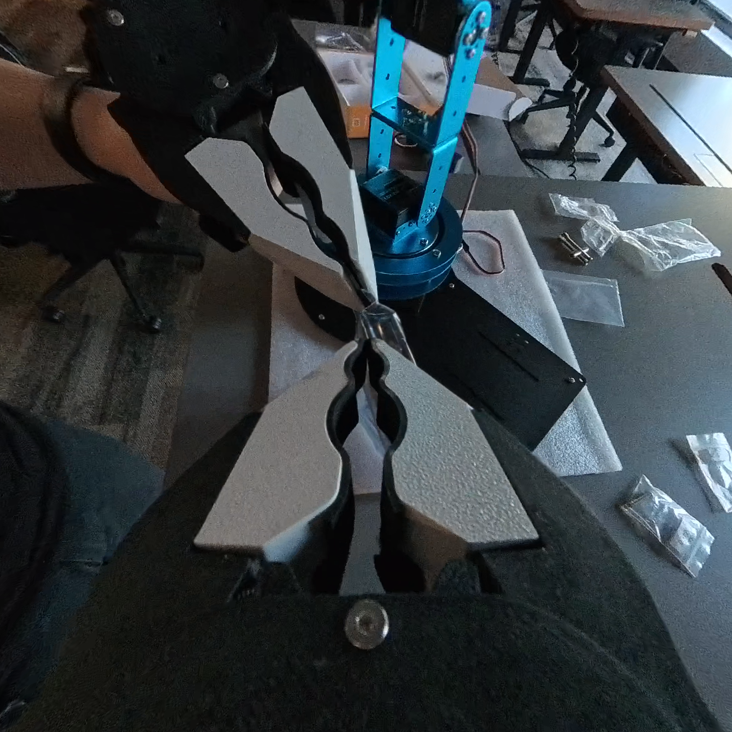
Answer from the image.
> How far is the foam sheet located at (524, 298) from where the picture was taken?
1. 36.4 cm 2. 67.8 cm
1
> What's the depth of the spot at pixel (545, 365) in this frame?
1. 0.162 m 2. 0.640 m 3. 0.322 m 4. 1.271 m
3
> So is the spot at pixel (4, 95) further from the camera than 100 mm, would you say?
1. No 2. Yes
2
